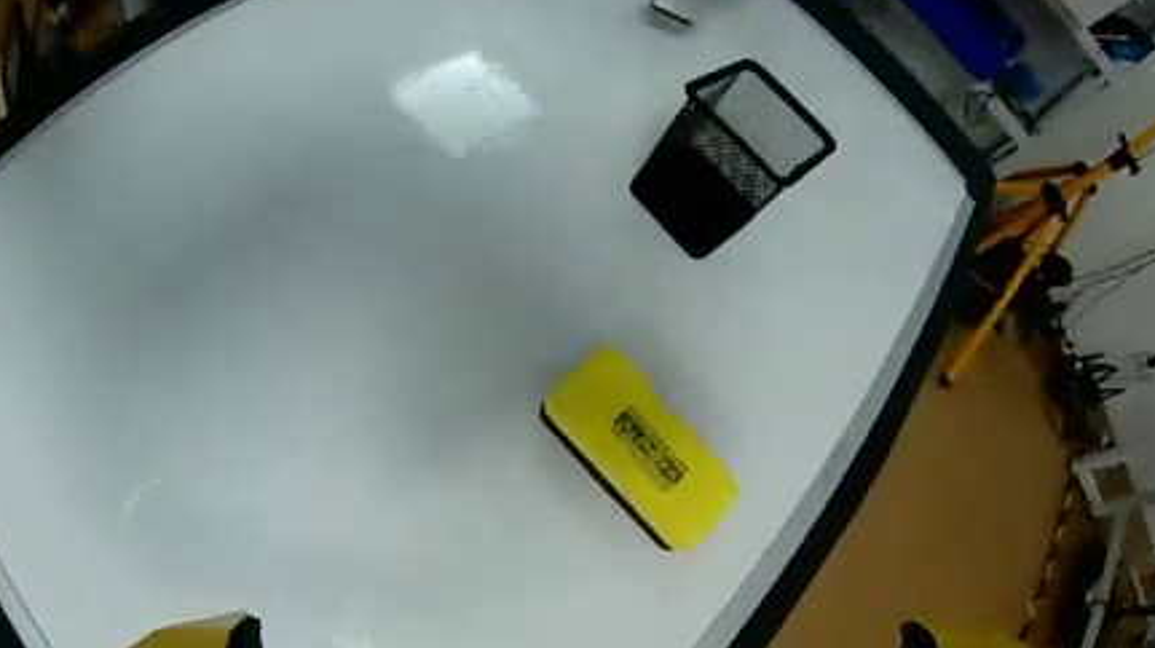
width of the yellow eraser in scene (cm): 5.3
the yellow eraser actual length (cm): 10.9
